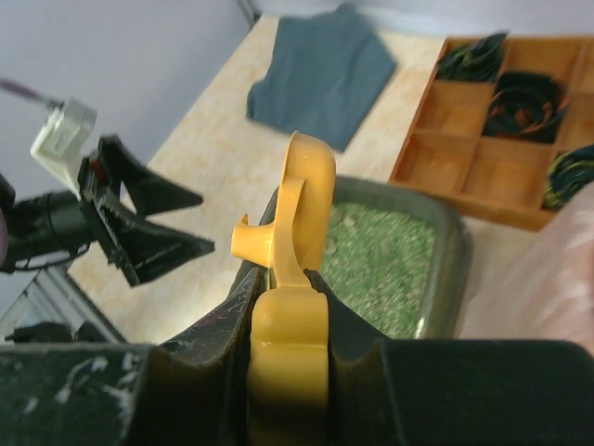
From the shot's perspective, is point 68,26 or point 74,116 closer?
point 74,116

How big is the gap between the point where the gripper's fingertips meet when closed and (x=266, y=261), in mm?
23

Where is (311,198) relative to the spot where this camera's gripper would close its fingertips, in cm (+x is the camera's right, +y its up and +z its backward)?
(1.1, 3.5, -4.6)

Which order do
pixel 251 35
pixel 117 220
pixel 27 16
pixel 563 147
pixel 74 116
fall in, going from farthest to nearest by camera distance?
pixel 251 35 → pixel 27 16 → pixel 563 147 → pixel 117 220 → pixel 74 116

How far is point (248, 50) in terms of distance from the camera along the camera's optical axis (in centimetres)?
79.3

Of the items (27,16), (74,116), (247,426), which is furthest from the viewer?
(27,16)

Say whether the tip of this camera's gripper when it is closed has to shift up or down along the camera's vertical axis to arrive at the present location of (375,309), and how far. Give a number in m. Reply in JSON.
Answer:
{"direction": "down", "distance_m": 0.078}

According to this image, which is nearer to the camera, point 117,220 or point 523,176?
point 117,220

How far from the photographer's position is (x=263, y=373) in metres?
0.078

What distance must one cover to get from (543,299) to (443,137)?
1.072 ft

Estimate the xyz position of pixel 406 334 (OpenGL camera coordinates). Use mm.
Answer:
(124, -123, -411)

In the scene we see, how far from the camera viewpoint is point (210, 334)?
0.081m

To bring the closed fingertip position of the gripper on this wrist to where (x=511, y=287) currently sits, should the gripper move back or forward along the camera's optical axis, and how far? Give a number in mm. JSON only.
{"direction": "forward", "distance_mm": 104}

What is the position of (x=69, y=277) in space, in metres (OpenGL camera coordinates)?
(-0.450, -0.101, -0.712)

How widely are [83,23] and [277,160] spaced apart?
1.368 feet

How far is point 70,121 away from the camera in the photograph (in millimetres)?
284

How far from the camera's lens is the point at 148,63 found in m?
0.741

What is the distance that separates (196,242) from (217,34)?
26.27 inches

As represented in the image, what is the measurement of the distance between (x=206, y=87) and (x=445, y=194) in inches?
23.09

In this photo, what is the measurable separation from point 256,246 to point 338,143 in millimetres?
441

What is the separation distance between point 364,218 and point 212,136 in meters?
0.378

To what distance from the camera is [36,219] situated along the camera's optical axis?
32.1cm

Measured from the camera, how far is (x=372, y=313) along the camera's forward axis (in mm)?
424

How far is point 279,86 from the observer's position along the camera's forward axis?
66.1 cm

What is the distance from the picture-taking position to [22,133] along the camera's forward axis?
624mm

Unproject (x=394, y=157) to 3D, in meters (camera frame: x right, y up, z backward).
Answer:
(0.147, 0.103, -0.545)
